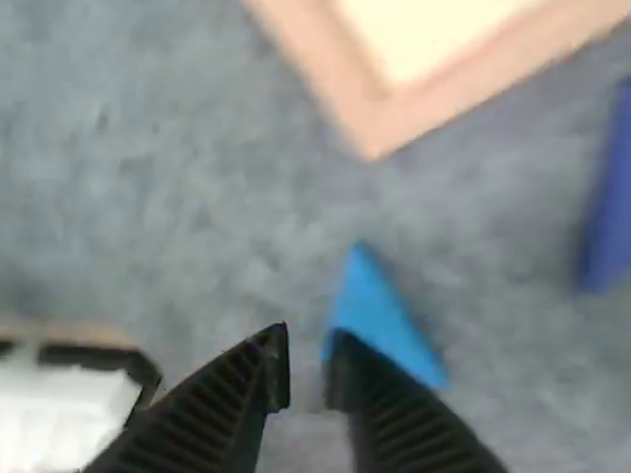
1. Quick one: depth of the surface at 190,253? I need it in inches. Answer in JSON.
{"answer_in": 6}
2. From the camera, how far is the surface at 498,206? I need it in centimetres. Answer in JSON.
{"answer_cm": 13}
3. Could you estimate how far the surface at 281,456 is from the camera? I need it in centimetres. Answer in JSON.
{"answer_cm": 18}
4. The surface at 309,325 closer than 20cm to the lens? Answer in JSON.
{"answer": true}
